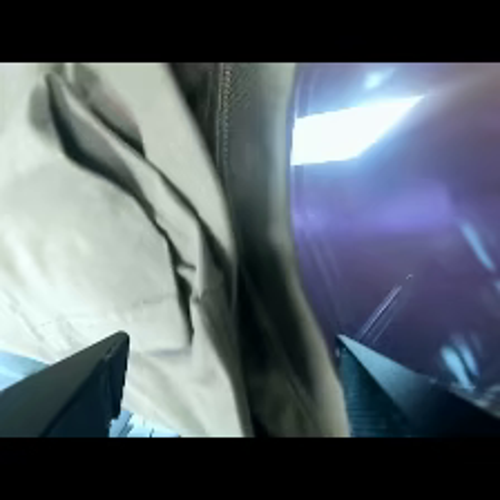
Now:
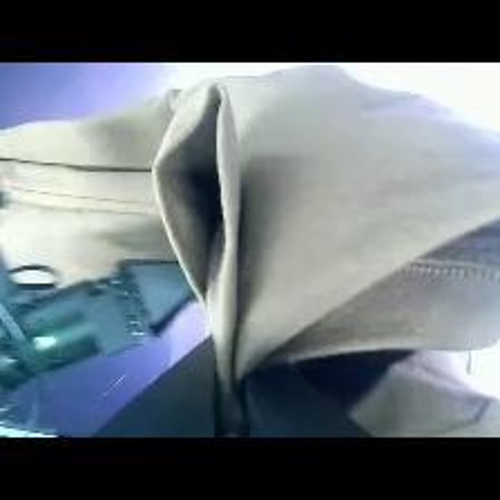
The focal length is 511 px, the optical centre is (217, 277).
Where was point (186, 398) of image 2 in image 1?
on the gripper
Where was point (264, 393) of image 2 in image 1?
on the gripper
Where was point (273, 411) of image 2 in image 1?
on the gripper
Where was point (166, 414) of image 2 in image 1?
on the gripper
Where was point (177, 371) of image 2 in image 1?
on the gripper
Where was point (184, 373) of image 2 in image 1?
on the gripper
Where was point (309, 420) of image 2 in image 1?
on the gripper
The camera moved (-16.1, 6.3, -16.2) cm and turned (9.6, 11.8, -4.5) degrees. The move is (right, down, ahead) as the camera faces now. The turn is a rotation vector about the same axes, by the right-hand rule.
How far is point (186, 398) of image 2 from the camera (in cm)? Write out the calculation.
In image 1: it moves with the camera, so can't triangulate
Depth ~ 11.6 cm
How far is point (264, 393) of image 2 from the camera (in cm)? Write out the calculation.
In image 1: it moves with the camera, so can't triangulate
Depth ~ 12.1 cm
